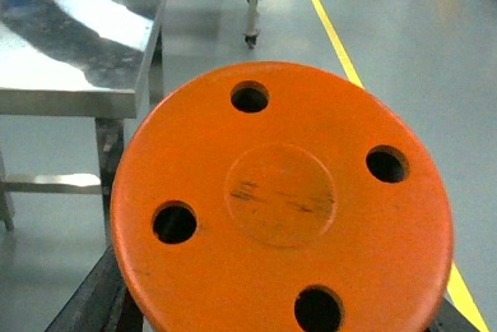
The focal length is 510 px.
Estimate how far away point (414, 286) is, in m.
0.064
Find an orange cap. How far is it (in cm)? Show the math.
Position in the image: (282, 213)
Edge pixels: (126, 149), (438, 305)
Span in the image = sqrt((438 - 126)**2 + (305 - 149)**2) = 349 px
Actual span ~ 4.4 cm
Distance = focal length * actual span / span in the image = 510 * 4.4 / 349 = 6.4 cm
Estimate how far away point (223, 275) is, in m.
0.063
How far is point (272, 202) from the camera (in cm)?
6.6
